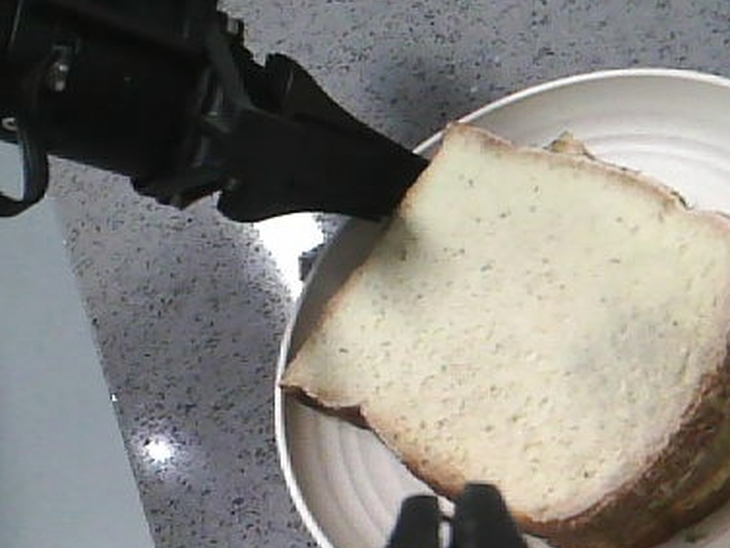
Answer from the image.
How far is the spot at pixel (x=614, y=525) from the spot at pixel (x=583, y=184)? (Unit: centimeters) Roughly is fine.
10
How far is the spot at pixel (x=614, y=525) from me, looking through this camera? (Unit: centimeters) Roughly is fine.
24
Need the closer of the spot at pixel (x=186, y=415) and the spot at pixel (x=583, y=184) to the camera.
spot at pixel (x=583, y=184)
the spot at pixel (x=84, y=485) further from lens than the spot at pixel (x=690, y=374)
Yes.
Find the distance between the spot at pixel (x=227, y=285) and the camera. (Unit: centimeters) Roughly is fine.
42
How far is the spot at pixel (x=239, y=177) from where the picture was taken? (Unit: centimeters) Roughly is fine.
30
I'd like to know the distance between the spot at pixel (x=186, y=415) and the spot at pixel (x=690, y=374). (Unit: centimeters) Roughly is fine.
22
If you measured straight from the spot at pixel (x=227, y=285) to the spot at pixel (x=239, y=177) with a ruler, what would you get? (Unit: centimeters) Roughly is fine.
13
